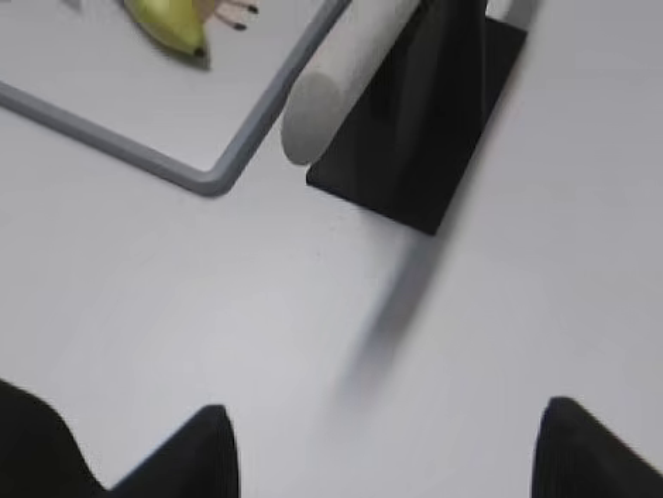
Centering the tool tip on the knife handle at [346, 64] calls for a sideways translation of 11mm to the left.
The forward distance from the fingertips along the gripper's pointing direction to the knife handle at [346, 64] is 136mm.
